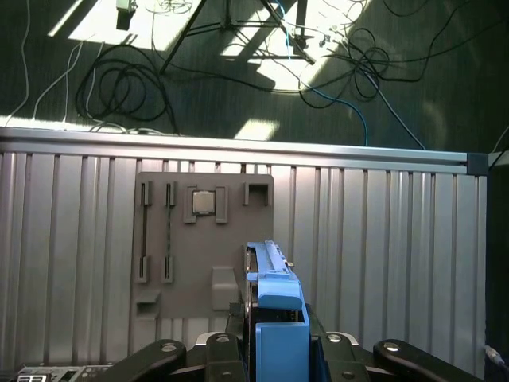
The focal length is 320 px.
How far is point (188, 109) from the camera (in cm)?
132.4
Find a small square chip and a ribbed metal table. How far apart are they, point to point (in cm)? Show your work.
Small square chip: pixel (203, 203), depth ≈ 46.9 cm
Ribbed metal table: pixel (382, 239), depth ≈ 51.5 cm
Gap in the image plane ≈ 29.3 cm
Depth gap = 51.5 − 46.9 = 4.6 cm
Distance = √(gap in the image plane² + depth gap²) = √(29.3² + 4.6²) = 29.7 cm
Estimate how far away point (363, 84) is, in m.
1.41
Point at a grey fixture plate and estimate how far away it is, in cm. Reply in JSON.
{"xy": [160, 239], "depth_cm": 46.8}
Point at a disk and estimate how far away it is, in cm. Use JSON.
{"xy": [272, 289], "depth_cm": 12.3}
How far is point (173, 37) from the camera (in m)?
1.33
